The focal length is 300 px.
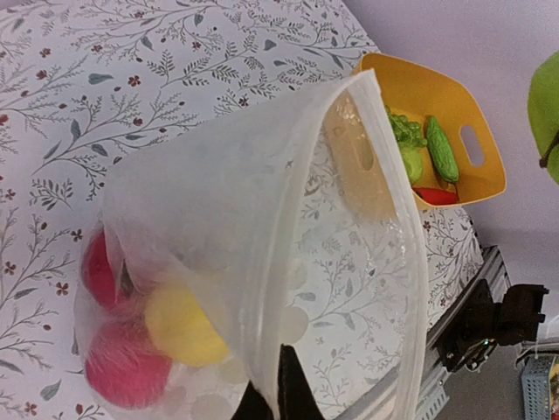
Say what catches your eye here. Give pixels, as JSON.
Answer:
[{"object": "zipper", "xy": [417, 280]}]

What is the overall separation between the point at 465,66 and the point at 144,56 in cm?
56.2

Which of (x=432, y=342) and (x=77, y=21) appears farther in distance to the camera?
(x=432, y=342)

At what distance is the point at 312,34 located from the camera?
472 millimetres

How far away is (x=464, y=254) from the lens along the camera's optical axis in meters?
0.475

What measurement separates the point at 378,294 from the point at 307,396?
1.048 ft

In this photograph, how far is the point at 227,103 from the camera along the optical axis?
0.357 metres

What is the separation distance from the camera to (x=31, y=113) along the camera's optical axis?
0.250 meters

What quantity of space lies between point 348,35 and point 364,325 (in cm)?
52.4

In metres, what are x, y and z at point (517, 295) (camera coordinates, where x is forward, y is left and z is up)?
(0.334, -0.363, -0.134)

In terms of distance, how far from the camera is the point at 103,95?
0.959 feet

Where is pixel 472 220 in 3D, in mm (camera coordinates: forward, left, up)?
(564, -433, -33)

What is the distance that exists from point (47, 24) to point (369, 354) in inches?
24.76

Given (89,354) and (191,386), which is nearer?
(89,354)

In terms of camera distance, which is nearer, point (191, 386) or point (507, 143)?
point (191, 386)

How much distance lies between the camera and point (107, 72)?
0.990 ft

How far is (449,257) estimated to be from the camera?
0.452m

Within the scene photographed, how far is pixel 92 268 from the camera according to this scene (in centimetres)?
22.9
